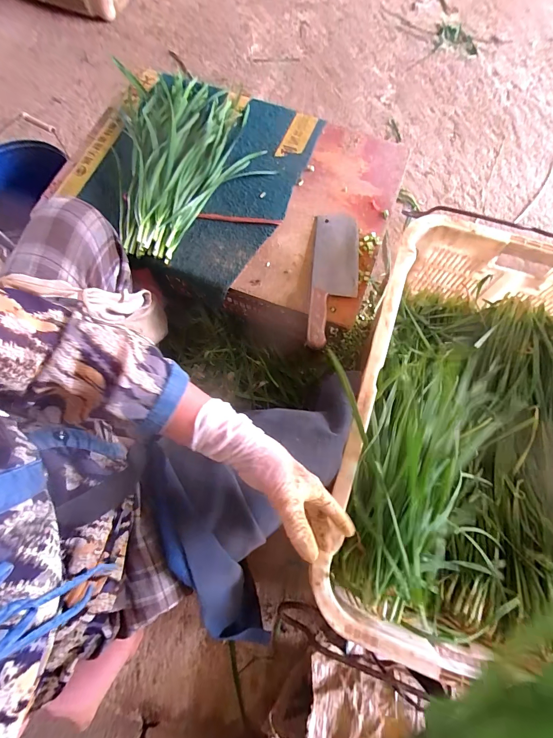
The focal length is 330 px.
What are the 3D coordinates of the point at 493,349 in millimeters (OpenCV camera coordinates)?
(434, -38, 659)

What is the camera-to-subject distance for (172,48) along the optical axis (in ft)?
4.32

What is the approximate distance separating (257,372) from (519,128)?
1541 millimetres

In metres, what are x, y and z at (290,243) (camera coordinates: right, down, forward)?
(0.028, -0.254, 0.668)

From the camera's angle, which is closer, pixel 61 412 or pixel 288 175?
pixel 61 412

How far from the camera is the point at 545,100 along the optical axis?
56.97 inches

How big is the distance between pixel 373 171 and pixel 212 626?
902 millimetres

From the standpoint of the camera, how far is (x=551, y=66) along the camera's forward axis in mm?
1583

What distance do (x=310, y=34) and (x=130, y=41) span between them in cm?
74.4

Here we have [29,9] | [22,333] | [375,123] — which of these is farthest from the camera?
[29,9]

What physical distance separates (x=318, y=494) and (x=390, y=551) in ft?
0.58

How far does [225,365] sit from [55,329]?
0.48m

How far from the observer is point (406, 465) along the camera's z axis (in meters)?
0.50

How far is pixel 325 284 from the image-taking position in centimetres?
62.8

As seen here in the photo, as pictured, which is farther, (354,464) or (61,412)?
(354,464)

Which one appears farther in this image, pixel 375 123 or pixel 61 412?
pixel 375 123

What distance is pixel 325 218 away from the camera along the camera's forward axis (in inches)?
27.01

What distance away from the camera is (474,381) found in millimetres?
629

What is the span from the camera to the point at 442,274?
728 millimetres

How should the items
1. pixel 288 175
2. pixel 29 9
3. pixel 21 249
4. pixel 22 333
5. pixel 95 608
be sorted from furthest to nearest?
1. pixel 29 9
2. pixel 288 175
3. pixel 21 249
4. pixel 95 608
5. pixel 22 333

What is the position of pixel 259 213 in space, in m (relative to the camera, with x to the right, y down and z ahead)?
(-0.036, -0.323, 0.683)

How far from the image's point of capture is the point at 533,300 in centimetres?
71.2

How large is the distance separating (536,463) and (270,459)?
1.825ft
